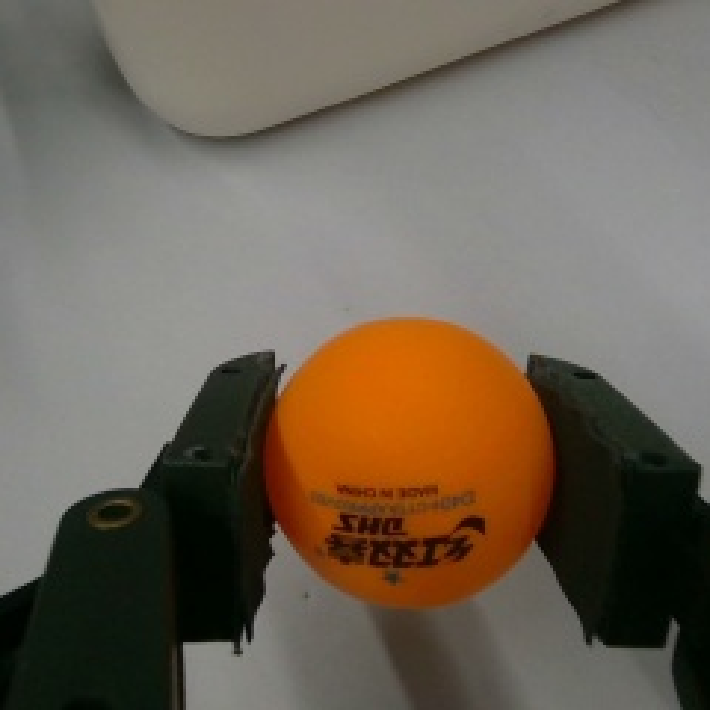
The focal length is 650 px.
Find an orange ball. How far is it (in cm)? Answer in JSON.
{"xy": [412, 457], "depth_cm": 6.1}
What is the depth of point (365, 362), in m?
0.069
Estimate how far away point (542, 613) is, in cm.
12.7
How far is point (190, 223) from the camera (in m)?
0.192
